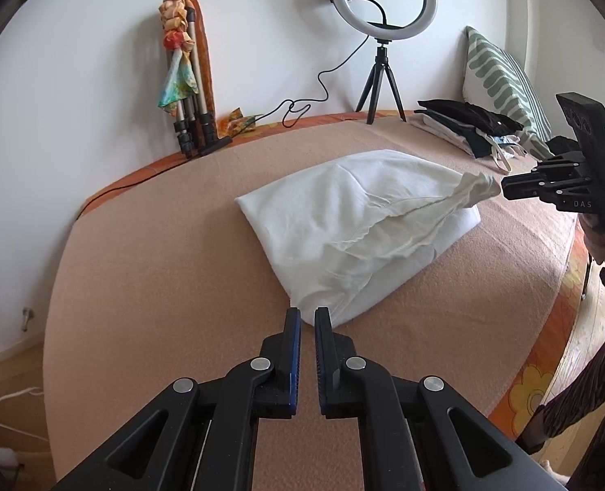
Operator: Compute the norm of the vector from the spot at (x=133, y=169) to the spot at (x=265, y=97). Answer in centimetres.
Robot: 33.3 cm
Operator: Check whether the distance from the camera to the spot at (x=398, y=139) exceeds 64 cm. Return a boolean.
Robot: False
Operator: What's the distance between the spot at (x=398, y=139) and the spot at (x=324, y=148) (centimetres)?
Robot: 17.1 cm
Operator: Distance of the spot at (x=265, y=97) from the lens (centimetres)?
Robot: 49.0 cm
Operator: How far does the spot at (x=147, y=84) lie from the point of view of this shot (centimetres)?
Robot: 34.1 cm
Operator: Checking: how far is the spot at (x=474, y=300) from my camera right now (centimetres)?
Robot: 17.3 cm
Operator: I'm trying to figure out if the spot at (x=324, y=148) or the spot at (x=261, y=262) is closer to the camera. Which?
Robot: The spot at (x=261, y=262)
